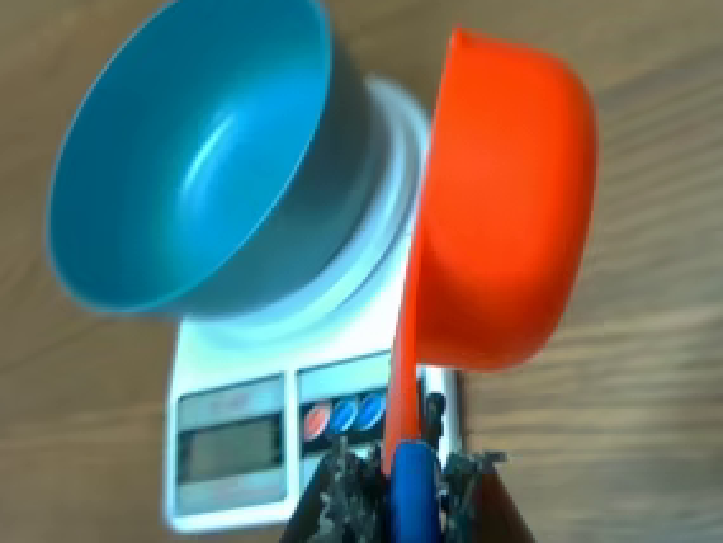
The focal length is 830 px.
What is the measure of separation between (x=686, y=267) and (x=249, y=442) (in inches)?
8.17

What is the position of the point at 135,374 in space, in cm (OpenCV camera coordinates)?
(-12.5, 5.6, 48.3)

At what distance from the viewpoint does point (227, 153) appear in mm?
441

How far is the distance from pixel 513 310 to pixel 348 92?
0.22 m

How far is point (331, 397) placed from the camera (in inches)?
14.56

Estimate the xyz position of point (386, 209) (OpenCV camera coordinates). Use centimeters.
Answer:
(1.2, -2.8, 36.4)

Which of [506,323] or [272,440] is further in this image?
[272,440]

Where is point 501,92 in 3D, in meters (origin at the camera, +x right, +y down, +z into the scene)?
(0.022, -0.029, 0.129)

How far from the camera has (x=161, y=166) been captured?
44.1cm

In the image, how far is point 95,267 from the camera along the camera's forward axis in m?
0.39

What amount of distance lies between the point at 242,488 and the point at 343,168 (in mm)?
154

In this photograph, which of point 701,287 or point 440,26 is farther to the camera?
point 440,26

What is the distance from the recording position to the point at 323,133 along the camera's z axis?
1.038 feet

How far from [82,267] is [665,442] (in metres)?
0.26

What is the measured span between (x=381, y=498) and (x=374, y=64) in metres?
0.41

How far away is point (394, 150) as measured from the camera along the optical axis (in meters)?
0.37

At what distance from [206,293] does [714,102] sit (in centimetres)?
22.3

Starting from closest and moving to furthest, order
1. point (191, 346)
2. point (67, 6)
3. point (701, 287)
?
point (701, 287)
point (191, 346)
point (67, 6)

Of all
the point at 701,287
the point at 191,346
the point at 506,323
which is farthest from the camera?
the point at 191,346

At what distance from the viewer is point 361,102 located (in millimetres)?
348

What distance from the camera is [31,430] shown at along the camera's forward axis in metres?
0.52

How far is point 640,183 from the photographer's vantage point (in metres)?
0.34

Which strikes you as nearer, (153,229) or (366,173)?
(366,173)
